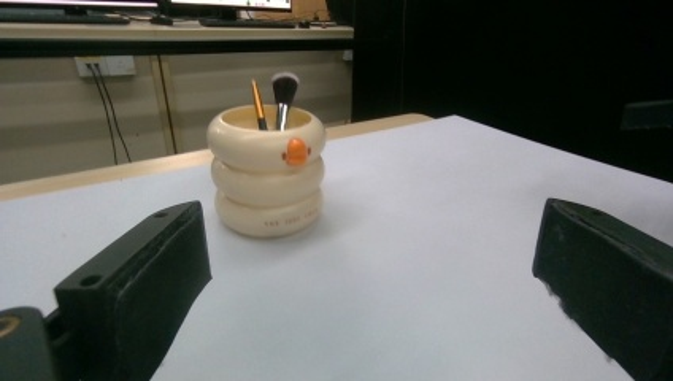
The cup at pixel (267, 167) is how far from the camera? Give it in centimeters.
27.0 centimeters

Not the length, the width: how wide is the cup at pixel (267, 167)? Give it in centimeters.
9.5 centimeters

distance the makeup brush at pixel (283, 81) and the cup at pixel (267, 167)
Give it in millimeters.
97 millimeters

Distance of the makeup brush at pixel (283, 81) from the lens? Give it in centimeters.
32.0 centimeters

